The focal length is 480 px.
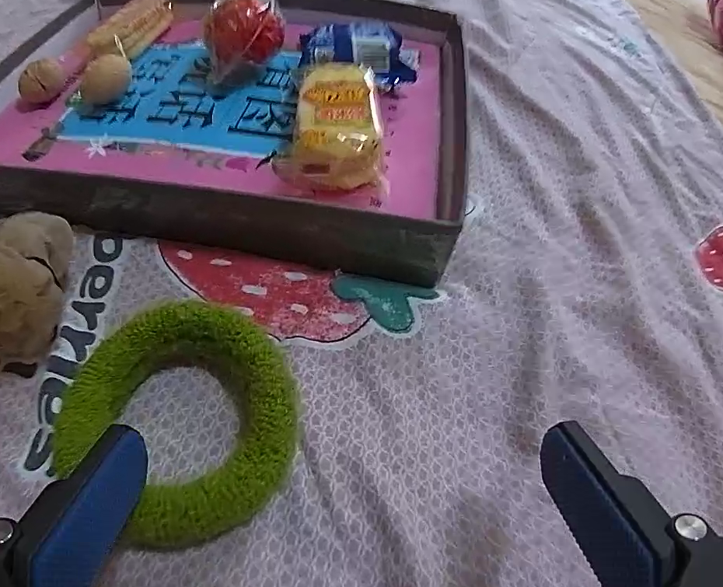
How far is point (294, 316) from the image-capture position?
17.7 centimetres

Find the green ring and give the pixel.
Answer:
(181,423)

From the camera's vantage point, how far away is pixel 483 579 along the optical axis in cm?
11.9

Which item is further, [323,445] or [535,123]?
[535,123]

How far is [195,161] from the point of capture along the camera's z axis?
0.729 feet

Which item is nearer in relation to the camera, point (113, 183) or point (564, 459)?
point (564, 459)

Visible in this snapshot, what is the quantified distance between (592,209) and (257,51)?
205mm

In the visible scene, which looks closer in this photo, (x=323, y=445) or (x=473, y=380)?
(x=323, y=445)

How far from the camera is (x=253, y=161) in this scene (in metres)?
0.226

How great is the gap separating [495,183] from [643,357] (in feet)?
0.375

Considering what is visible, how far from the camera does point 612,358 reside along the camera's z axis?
0.173 meters

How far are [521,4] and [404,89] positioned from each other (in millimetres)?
247

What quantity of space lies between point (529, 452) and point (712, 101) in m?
0.481

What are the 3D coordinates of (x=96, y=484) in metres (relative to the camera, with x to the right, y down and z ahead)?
(-0.055, 0.040, 0.083)

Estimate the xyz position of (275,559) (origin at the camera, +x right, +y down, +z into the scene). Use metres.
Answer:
(-0.024, 0.075, 0.119)

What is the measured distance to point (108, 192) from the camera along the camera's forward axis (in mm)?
178

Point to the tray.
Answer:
[197, 204]

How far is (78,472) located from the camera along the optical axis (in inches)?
3.26

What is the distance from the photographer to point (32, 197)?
0.184 meters

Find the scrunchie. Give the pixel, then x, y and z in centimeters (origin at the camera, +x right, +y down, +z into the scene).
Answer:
[277, 407], at (-2.4, 3.2, 13.1)

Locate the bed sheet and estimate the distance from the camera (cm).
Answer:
(508,289), 19.3 cm
